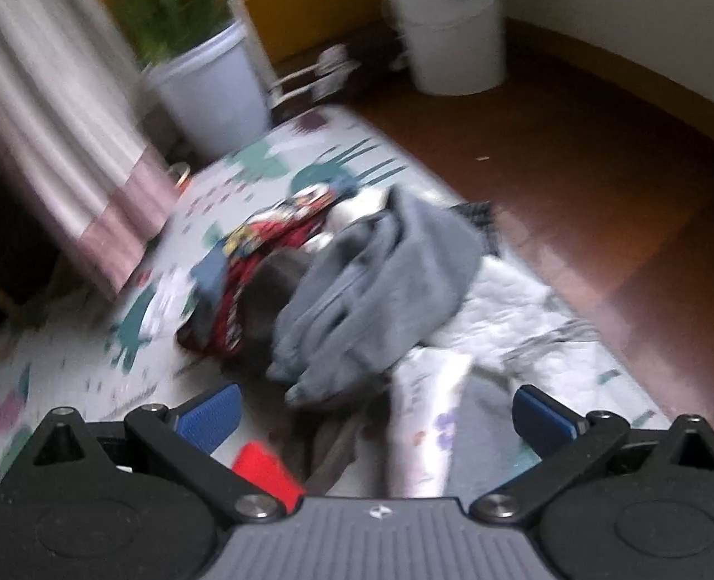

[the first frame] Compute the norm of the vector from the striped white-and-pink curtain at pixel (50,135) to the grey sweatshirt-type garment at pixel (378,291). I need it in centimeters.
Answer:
Around 74.0 centimetres.
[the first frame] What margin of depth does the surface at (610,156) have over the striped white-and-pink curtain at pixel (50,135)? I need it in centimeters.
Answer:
Around 14.2 centimetres.
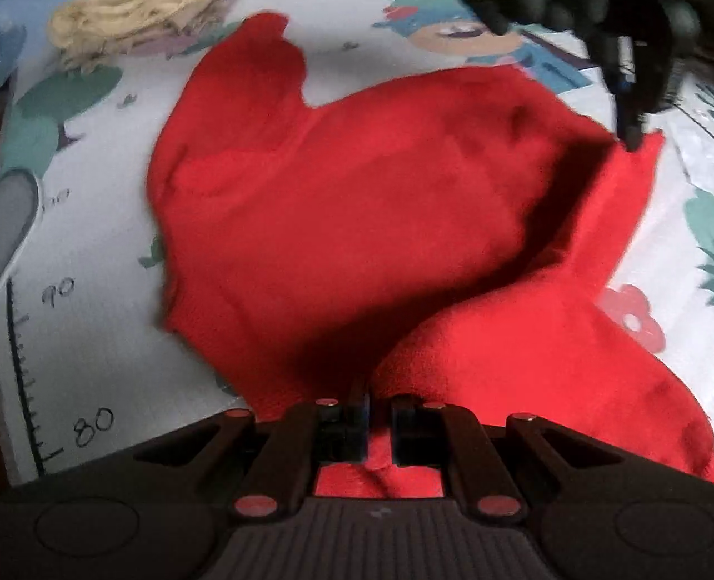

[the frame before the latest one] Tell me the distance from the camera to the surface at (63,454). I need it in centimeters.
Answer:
Around 7.0 centimetres.
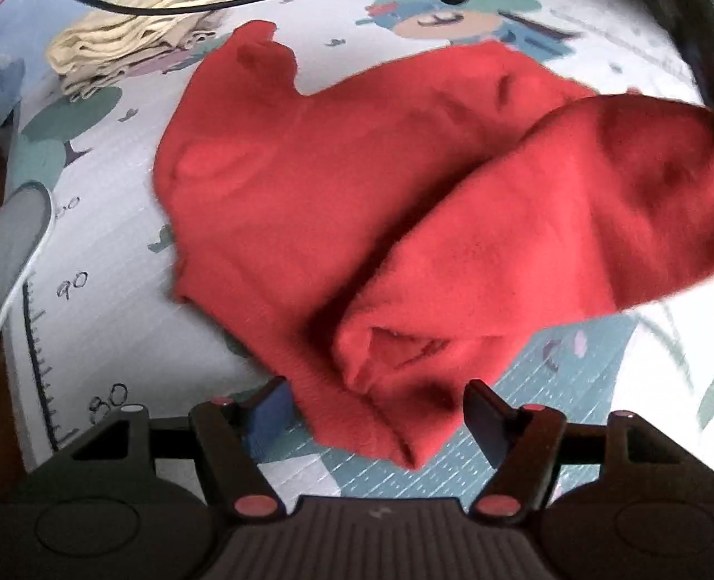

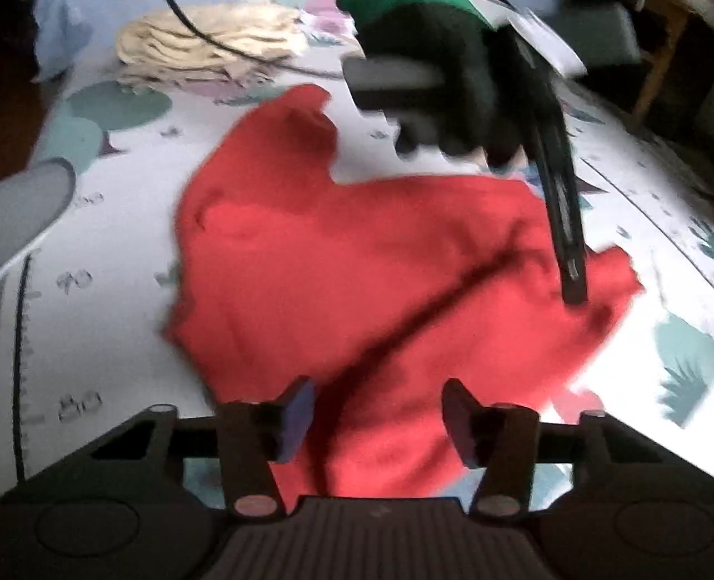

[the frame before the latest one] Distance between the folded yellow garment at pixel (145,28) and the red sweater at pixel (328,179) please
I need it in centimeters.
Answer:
Around 41.1 centimetres.
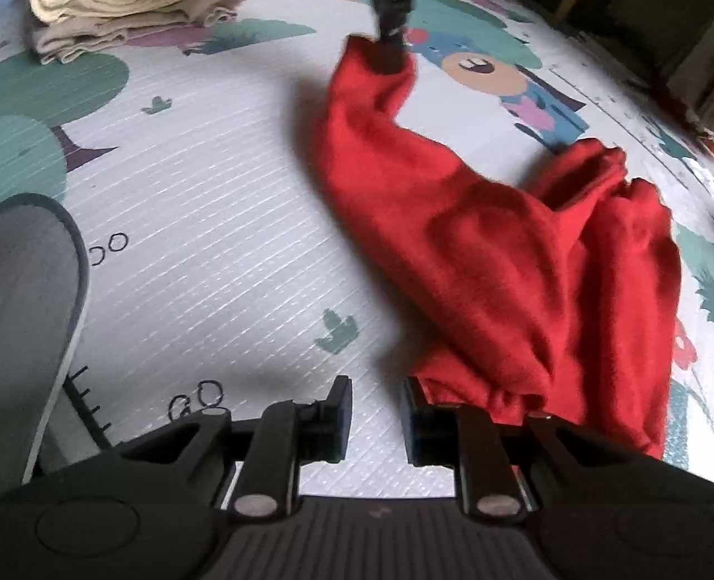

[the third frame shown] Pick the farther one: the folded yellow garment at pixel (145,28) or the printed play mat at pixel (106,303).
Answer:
The folded yellow garment.
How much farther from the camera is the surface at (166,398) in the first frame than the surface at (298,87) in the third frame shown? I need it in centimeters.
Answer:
35.4 centimetres.
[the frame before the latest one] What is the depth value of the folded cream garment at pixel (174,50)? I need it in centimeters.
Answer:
Around 45.6 centimetres.
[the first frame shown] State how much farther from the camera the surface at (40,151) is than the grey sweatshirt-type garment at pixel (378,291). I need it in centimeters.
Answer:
Around 13.7 centimetres.
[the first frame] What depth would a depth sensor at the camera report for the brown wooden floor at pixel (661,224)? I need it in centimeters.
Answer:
Around 61.9 centimetres.
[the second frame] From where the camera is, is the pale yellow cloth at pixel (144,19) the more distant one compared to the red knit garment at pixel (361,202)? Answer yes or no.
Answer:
Yes.
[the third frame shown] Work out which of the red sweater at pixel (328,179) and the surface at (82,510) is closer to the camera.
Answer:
The surface at (82,510).
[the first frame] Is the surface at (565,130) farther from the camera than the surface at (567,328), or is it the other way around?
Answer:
The surface at (565,130).
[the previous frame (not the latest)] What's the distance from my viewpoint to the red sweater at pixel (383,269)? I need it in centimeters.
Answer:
Around 30.1 centimetres.
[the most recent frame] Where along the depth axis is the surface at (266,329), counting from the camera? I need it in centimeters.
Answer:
Around 19.5 centimetres.
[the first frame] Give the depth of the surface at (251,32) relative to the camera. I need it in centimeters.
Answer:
Around 110.4 centimetres.
